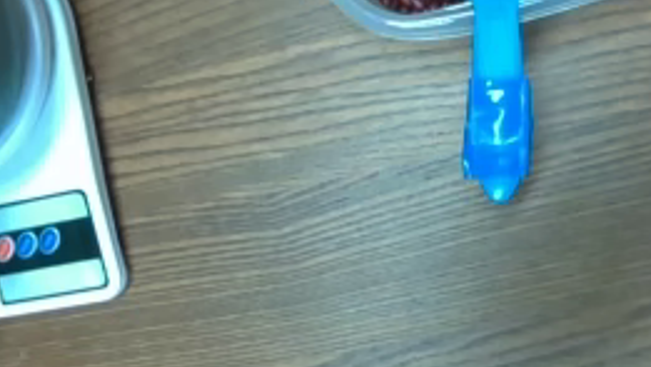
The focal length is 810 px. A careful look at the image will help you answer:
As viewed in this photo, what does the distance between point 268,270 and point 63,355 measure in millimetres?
133

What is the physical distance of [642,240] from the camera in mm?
391

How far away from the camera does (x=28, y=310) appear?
451 mm

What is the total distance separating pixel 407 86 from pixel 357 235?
81 mm

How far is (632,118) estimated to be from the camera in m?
0.39

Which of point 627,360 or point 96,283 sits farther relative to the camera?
point 96,283

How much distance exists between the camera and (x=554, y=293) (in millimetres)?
402

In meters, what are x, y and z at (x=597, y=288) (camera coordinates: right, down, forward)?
(0.134, 0.051, 0.397)

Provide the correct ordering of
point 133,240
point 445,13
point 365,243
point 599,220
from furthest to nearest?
point 133,240 > point 365,243 > point 599,220 > point 445,13

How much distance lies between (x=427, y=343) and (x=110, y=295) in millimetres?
171

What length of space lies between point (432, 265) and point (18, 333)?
0.24m

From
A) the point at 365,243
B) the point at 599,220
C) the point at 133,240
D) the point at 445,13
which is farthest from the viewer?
the point at 133,240

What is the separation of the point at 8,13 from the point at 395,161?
20.1cm

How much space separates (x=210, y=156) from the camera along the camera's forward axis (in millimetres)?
436

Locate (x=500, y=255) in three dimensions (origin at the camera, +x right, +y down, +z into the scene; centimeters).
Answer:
(8.8, 3.6, 40.7)

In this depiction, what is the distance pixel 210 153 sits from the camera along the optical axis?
43.6 cm

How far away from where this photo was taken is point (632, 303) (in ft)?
1.29

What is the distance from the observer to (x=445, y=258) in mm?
413

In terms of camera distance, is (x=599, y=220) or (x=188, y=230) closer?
(x=599, y=220)

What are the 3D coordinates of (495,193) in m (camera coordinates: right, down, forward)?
(0.069, 0.004, 0.330)

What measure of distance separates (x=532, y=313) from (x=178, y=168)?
20.1 cm

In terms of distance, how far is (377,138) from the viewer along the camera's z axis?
416 mm
